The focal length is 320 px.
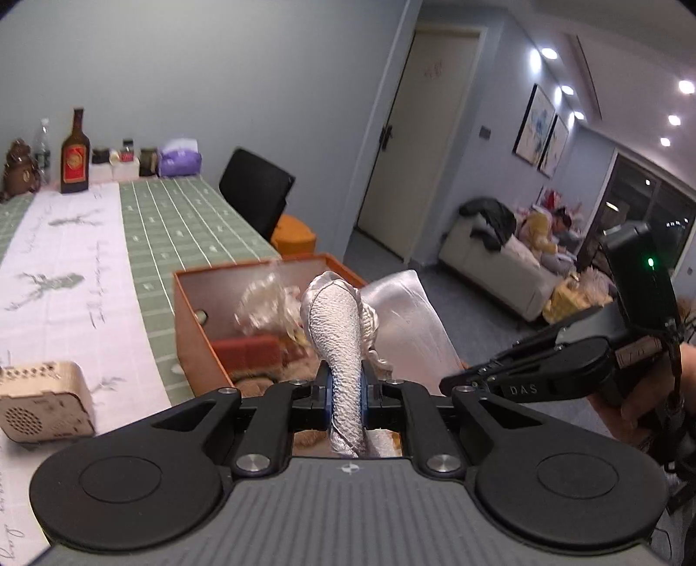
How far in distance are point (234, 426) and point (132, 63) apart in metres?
1.159

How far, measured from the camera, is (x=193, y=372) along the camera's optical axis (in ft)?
0.950

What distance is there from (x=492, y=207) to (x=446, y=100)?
95.8 centimetres

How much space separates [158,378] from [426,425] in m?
0.330

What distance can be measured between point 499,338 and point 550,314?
57.0 centimetres

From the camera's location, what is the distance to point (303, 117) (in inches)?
47.48

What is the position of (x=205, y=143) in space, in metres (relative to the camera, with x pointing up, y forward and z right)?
(0.532, 1.012, -0.521)

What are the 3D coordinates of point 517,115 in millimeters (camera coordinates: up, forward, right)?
(1632, 2407, 1567)

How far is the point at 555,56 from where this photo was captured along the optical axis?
2031 millimetres

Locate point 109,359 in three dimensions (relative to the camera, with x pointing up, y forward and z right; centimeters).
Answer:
(-8.0, 29.6, -27.8)

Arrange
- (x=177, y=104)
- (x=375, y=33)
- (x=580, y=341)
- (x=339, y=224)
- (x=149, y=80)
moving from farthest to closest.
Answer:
(x=339, y=224) → (x=375, y=33) → (x=177, y=104) → (x=149, y=80) → (x=580, y=341)

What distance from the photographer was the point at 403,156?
2587mm

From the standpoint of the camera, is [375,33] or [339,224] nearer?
[375,33]

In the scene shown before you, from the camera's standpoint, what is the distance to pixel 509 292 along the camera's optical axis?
7.454 feet

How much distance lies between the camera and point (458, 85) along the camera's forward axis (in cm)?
206.5

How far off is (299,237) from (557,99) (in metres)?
3.758

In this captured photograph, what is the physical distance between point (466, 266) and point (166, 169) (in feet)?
7.357

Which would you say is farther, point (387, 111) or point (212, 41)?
point (387, 111)

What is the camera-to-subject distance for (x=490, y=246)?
230.8 cm

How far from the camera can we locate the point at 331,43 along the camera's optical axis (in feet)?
3.499

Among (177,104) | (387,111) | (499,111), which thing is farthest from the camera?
(499,111)

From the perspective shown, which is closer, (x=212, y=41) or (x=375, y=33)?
(x=212, y=41)

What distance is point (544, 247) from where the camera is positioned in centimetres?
259.2
